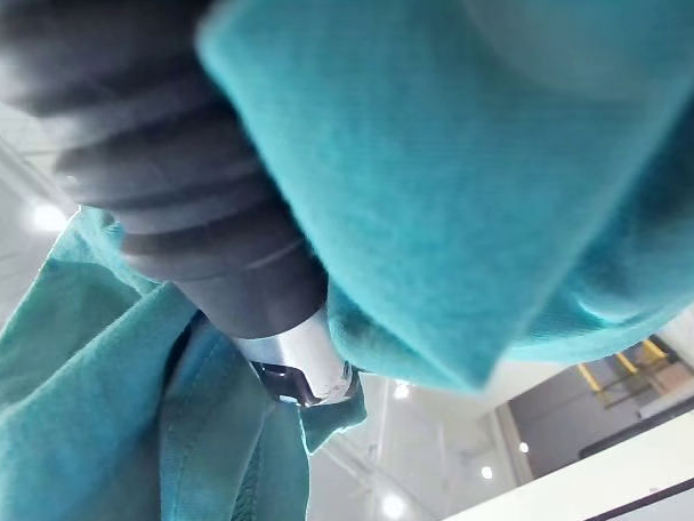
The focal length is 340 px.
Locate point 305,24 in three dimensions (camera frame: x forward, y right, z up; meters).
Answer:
(0.040, -0.005, 0.026)

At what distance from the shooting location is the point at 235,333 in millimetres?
70

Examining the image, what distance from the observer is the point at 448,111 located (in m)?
0.044

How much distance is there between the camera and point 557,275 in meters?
0.051

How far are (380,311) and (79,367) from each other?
0.067 m

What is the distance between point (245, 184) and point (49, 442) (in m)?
0.067

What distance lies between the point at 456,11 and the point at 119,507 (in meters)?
0.106

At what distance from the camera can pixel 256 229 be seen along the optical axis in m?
0.059

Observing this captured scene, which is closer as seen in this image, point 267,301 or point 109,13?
point 109,13

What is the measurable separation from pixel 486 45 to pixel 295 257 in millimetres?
43

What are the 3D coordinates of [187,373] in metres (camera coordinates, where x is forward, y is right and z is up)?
(0.081, -0.039, -0.027)

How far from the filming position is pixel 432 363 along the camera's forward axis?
6.5 centimetres

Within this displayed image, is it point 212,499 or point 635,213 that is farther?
point 212,499

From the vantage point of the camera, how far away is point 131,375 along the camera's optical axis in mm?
75

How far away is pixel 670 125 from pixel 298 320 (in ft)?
0.207

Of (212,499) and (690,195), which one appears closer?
(690,195)

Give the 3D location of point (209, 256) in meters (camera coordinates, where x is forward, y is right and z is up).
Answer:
(0.058, -0.023, 0.001)

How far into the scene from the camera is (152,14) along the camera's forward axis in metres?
0.038

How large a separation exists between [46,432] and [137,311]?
2.9 cm

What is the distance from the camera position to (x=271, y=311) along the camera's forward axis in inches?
2.66

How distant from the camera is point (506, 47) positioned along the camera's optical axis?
46 mm
